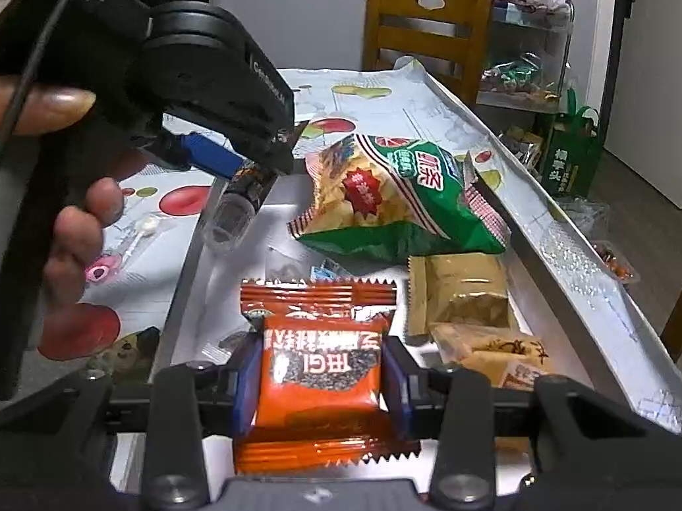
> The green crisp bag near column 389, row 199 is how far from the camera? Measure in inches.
The estimated depth of the green crisp bag near column 389, row 199 from the camera is 11.4 inches.
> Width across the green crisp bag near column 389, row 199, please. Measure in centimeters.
Measured across, the green crisp bag near column 389, row 199 comes to 8.0 centimeters.
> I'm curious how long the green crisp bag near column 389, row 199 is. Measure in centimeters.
Lengthwise, the green crisp bag near column 389, row 199 comes in at around 11.4 centimeters.
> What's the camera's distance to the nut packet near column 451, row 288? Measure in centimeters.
Along the camera's viewing axis, the nut packet near column 451, row 288 is 25.5 centimeters out.
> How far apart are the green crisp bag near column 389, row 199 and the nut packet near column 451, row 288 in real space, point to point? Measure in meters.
Taking depth into account, the green crisp bag near column 389, row 199 and the nut packet near column 451, row 288 are 0.067 meters apart.
